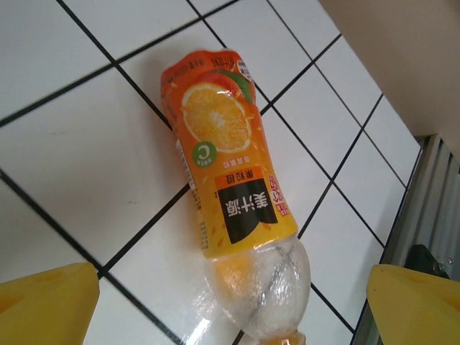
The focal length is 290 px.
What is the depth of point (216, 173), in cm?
16.5
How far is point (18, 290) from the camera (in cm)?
7.1
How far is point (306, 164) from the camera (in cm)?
27.7
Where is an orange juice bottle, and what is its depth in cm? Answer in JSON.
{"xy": [254, 253], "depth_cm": 15.8}
